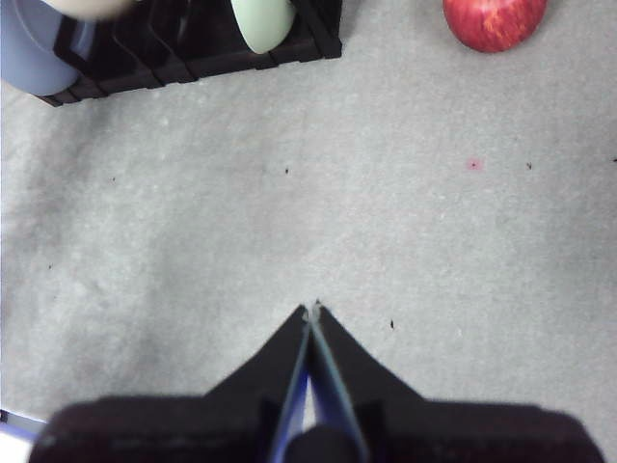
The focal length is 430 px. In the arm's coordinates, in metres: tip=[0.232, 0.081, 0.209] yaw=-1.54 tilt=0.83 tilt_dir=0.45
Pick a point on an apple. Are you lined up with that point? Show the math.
Apple: at (489, 26)
Where the gripper would land, going straight down: (428, 361)
Error right in the image ≈ 0.069 m
Error up in the image ≈ 0.217 m
Image right, in the arm's axes = (cos(yaw), sin(yaw)) = (cos(-1.54), sin(-1.54)) = (0.031, -1.000)
Image up, in the arm's axes = (-sin(yaw), cos(yaw)) = (1.000, 0.031)
Move = error right × image right + error up × image up = 0.069 × (0.031, -1.000) + 0.217 × (1.000, 0.031) = (0.219, -0.062) m
Target = tip + move = (0.232, 0.081) + (0.219, -0.062) = (0.451, 0.019) m
Distance to move = √(0.219² + (-0.062)²) = 0.228 m
Lined up (within 0.02 m)? 0.228 ≥ 0.02, so no
